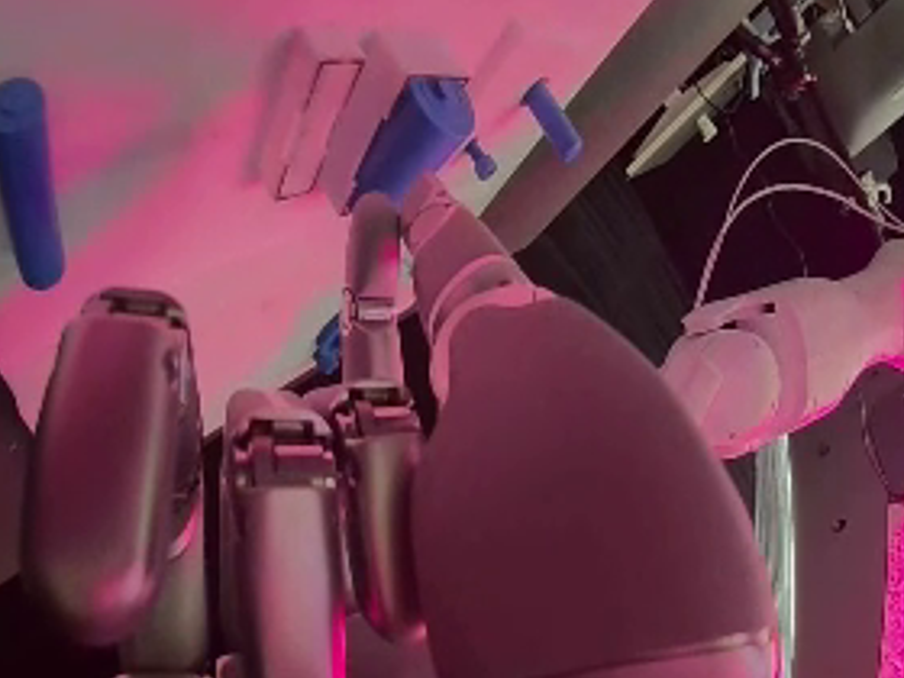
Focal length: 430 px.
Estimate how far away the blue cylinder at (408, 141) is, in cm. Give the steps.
True size ≈ 2.7 cm
Edges: (381, 125), (445, 163)
Apparent size = √((445 - 381)² + (163 - 125)²) = 74 px
Distance = focal length × true size / apparent size = 430 × 2.7 / 74 = 15.7 cm
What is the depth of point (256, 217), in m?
0.175
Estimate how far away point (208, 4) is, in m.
0.087
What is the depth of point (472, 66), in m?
0.192
